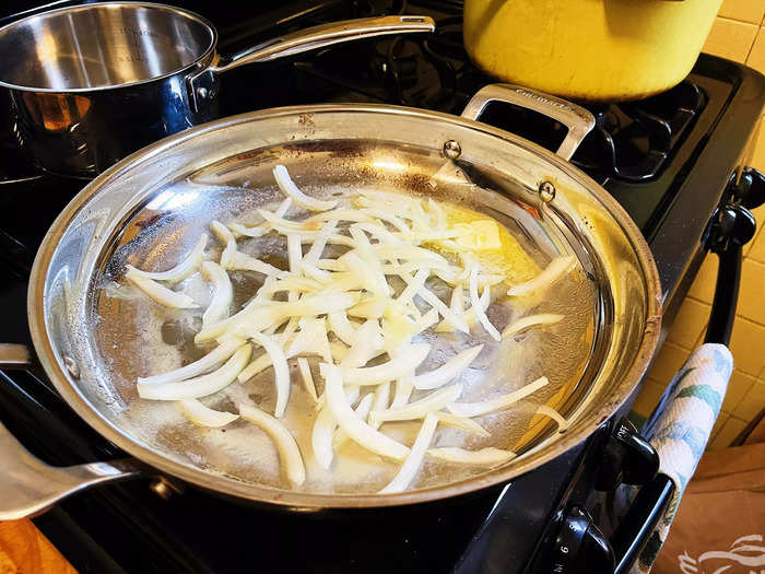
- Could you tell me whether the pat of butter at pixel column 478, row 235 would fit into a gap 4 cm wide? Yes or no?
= Yes
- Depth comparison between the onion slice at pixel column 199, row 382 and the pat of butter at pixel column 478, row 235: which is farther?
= pat of butter
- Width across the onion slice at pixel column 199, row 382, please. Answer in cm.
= 1.0
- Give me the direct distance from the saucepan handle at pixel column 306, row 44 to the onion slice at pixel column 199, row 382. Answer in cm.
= 26.0
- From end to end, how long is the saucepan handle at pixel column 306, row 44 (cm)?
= 17.0
